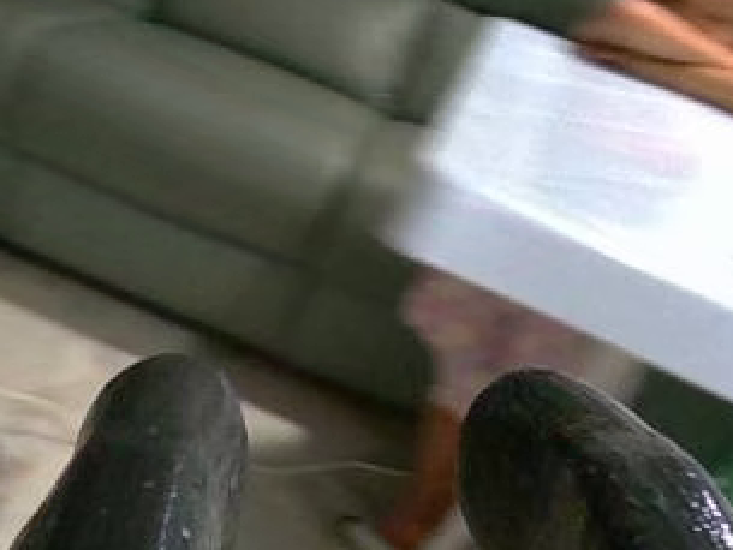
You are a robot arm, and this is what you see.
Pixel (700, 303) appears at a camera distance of 458 mm.
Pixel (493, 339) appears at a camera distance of 1229 mm.
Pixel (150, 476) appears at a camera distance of 71 mm.
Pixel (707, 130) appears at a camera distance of 890 mm.
